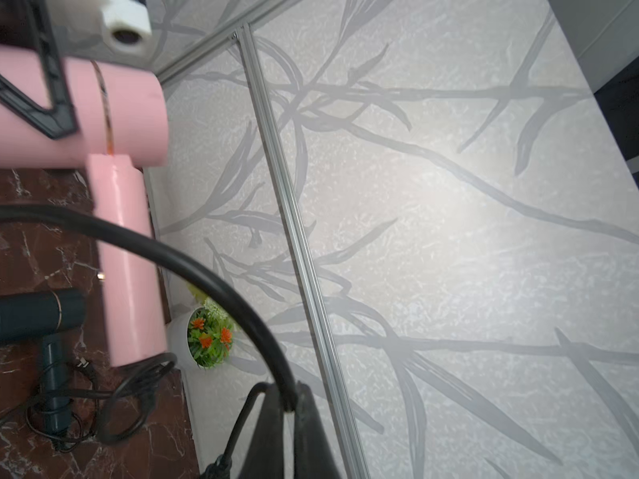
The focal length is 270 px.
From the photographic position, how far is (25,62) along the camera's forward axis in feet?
0.433

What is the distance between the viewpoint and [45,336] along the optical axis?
361mm

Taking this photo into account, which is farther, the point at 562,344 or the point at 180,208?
the point at 180,208

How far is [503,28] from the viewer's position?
56.1 cm

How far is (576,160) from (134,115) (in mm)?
663

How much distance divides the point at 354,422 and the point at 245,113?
0.715 m

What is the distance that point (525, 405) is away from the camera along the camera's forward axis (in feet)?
1.690

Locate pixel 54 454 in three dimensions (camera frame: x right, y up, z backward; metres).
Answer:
(-0.407, -0.309, -0.361)

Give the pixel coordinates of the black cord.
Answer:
(201, 274)

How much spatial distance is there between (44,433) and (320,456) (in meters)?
0.534

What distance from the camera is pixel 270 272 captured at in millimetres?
642

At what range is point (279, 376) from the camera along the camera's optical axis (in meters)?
0.084

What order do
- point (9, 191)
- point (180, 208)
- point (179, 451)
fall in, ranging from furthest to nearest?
1. point (180, 208)
2. point (179, 451)
3. point (9, 191)

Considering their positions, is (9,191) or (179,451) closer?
(9,191)

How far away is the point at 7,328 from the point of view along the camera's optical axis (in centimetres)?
31.0

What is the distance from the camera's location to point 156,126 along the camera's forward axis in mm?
181

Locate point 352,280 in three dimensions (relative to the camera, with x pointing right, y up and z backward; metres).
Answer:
(0.068, -0.083, -0.598)

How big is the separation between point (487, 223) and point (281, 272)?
1.396 ft
